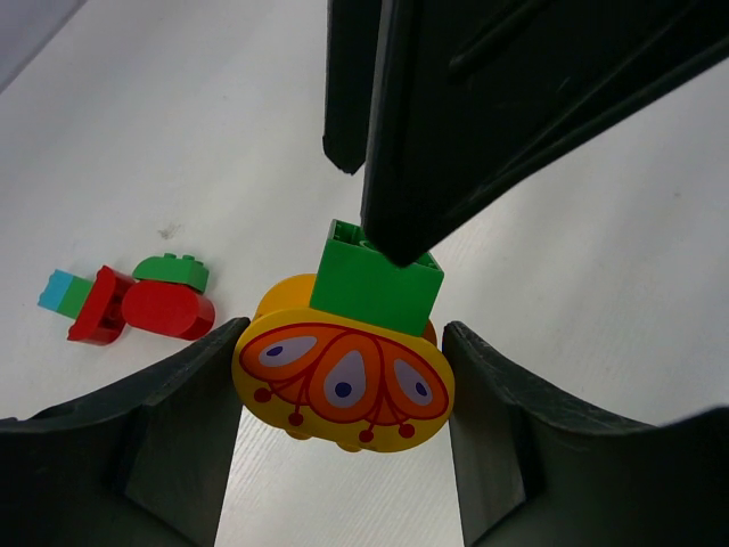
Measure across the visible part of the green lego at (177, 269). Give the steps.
Actual span ≈ 5.1 cm
Endpoints: (140, 262), (207, 276)
Apparent span = √((207 - 140)² + (276 - 262)²) = 68 px
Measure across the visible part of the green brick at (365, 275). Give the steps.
Actual span ≈ 3.1 cm
Endpoints: (320, 262), (435, 297)
Apparent span = √((435 - 320)² + (297 - 262)²) = 120 px
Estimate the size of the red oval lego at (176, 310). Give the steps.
Actual span ≈ 6.8 cm
Endpoints: (123, 300), (213, 317)
Apparent span = √((213 - 123)² + (317 - 300)²) = 92 px
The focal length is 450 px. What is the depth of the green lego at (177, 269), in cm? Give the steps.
Depth = focal length · actual span / apparent span = 450 · 5.1 / 68 = 33.8 cm
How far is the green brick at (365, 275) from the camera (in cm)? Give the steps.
Depth = focal length · actual span / apparent span = 450 · 3.1 / 120 = 11.6 cm
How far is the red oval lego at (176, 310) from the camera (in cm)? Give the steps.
Depth = focal length · actual span / apparent span = 450 · 6.8 / 92 = 33.3 cm
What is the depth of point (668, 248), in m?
0.338
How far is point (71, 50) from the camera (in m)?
0.458
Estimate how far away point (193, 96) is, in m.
0.425
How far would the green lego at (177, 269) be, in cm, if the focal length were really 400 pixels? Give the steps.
Depth = focal length · actual span / apparent span = 400 · 5.1 / 68 = 30.0 cm
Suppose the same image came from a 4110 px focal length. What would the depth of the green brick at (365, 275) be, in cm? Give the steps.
Depth = focal length · actual span / apparent span = 4110 · 3.1 / 120 = 106.2 cm
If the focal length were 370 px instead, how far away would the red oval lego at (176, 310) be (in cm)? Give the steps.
Depth = focal length · actual span / apparent span = 370 · 6.8 / 92 = 27.3 cm
